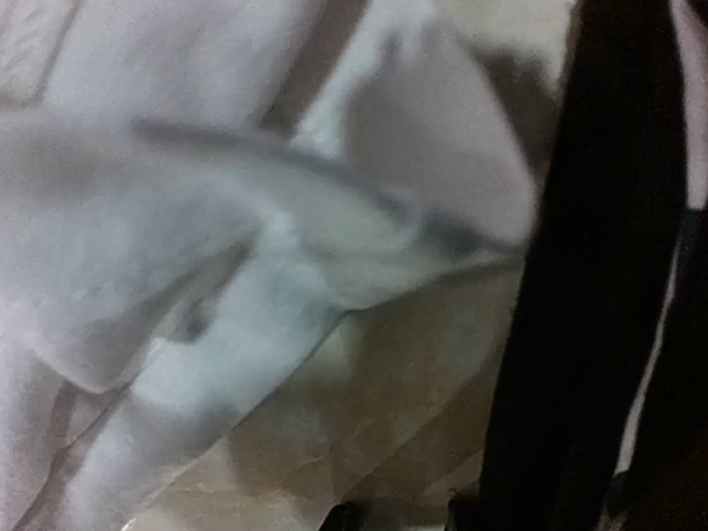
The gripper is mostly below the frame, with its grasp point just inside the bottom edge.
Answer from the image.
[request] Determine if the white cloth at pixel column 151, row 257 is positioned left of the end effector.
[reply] Yes
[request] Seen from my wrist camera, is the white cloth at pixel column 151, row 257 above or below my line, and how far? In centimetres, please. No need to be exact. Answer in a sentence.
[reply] Nudge it 6 centimetres up.
